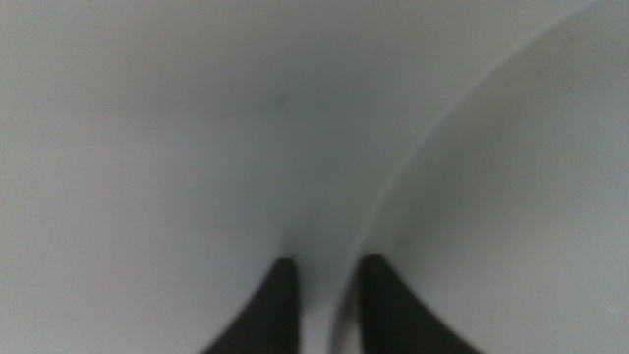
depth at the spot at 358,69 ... 0.116m
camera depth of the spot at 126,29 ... 0.110m
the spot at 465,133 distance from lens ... 0.123m
